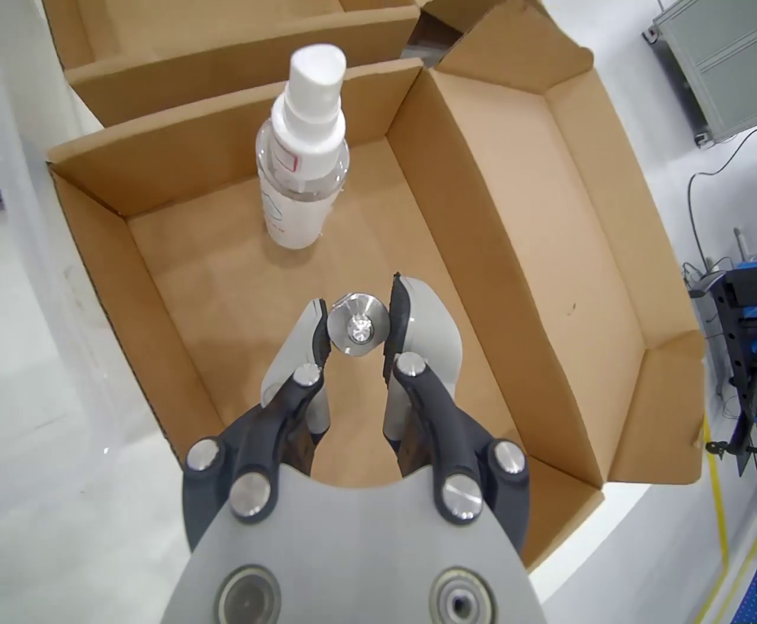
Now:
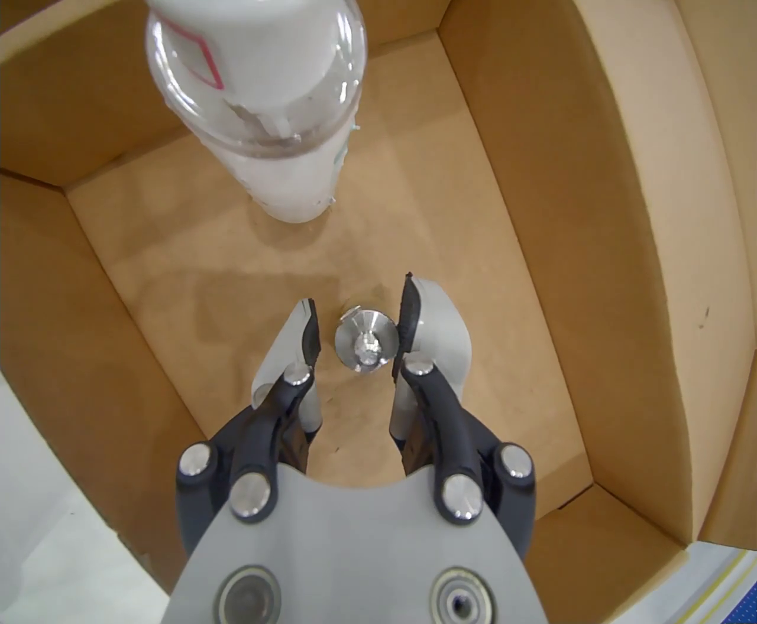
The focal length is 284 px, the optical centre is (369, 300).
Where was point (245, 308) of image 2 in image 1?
[255, 307]
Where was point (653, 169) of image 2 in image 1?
[512, 214]
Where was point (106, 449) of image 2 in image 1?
[161, 388]
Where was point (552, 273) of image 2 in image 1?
[468, 285]
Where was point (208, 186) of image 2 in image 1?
[234, 223]
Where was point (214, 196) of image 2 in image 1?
[238, 230]
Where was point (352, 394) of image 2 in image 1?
[332, 374]
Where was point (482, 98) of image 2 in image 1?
[415, 176]
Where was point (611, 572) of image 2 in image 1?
[544, 516]
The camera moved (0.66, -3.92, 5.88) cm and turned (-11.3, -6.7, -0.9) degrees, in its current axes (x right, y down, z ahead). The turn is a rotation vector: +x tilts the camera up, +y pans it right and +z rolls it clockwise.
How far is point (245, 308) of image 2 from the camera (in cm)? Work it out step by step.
Same point in image 1: (255, 307)
Lens distortion: small
Corrected for the turn = (255, 307) rotated by (11.3, 6.7, 0.9) degrees = (291, 250)
Shift in y = 250 − 308 = -58 px
Pixels from centre = 250 − 300 = -50 px
Depth = (focal length × move down − pixels from centre × move ahead) / shift = (284 × (-3.92) − (-50) × 5.88) / (-58) = (-1113.28 − (-294)) / (-58) = -819.28 / (-58) = 14.1 cm
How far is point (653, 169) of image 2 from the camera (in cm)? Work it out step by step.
Same point in image 1: (512, 214)
Lens distortion: too large to triangulate
Depth ≈ 10.0 cm
